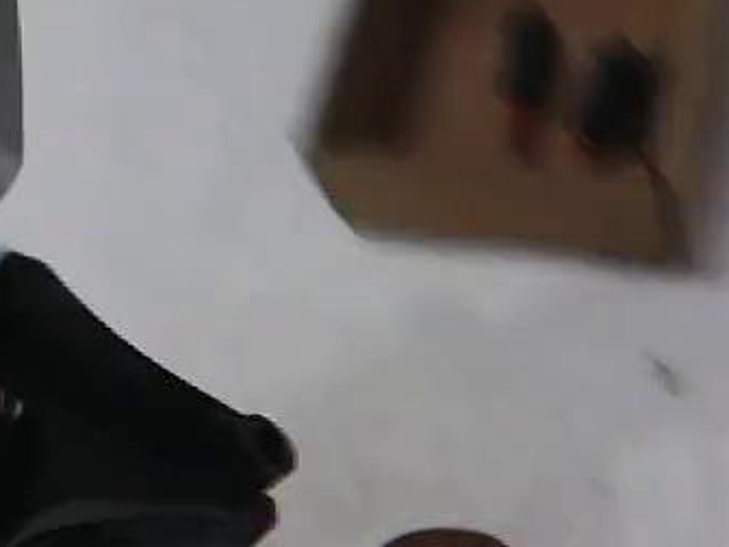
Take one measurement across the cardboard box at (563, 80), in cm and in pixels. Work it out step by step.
True size ~ 14.8 cm
Opposite edges: (331, 54), (728, 99)
Apparent size = sqrt((728 - 331)**2 + (99 - 54)**2) = 400 px
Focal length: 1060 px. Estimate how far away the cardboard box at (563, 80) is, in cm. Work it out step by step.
Depth = focal length * true size / apparent size = 1060 * 14.8 / 400 = 39.2 cm
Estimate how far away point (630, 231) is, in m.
0.365
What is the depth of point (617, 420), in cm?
35.1
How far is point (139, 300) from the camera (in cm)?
41.6
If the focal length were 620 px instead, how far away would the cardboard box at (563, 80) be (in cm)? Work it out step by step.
Depth = focal length * true size / apparent size = 620 * 14.8 / 400 = 22.9 cm
